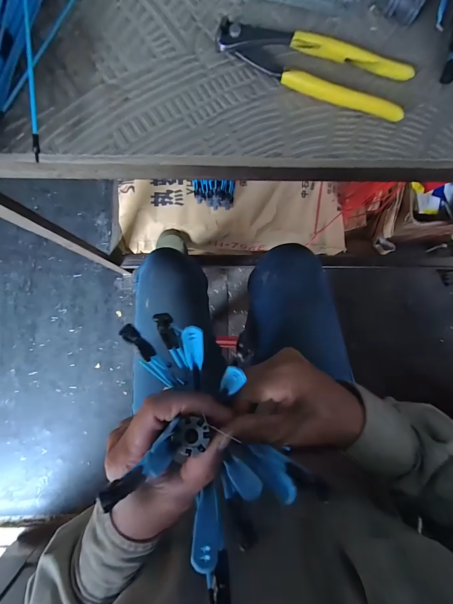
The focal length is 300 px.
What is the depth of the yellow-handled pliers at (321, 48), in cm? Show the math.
Edge pixels: (216, 48), (404, 111)
Physical size across the view ≈ 16.8 cm
Size in the image = √((404 − 216)² + (111 − 48)²) = 198 px
Distance from the camera = focal length × physical size / size in the image = 300 × 16.8 / 198 = 25.5 cm
